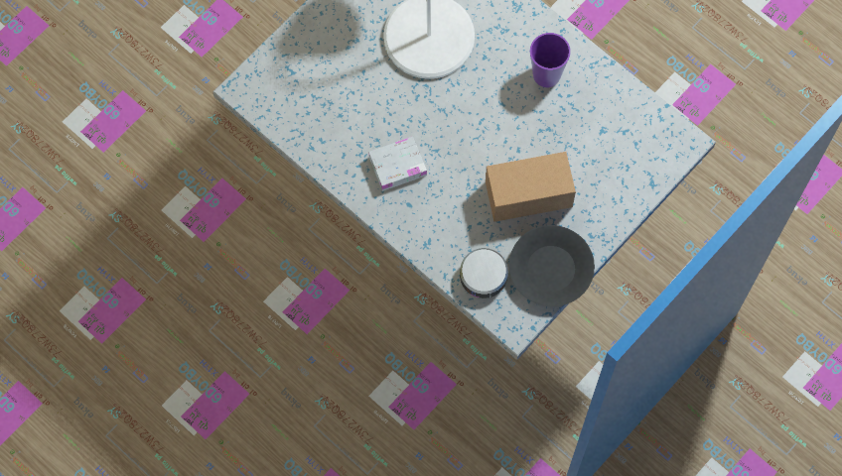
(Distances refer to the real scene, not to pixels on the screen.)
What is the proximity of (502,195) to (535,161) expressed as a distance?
0.287 ft

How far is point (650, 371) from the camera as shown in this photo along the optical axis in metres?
3.40

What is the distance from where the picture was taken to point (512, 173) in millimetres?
3340

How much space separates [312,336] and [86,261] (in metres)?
0.53

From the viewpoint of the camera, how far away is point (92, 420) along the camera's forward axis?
4.03m

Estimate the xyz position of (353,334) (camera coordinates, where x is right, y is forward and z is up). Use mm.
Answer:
(-144, 4081, -208)

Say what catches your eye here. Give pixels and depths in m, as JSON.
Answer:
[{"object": "can", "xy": [484, 273], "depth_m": 3.331}, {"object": "box", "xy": [529, 186], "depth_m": 3.332}]

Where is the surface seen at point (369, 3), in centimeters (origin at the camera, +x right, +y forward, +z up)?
(-9.5, 353.7, 43.8)

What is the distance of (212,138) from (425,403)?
0.77m

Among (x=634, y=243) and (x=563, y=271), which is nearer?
(x=563, y=271)

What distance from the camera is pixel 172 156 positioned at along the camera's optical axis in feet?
13.83

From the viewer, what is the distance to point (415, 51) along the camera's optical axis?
11.436 feet

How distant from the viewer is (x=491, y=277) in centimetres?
332.9

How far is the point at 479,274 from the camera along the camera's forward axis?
3331mm

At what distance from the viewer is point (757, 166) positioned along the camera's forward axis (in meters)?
4.20

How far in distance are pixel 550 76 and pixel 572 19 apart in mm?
927

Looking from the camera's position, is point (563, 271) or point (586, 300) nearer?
point (563, 271)
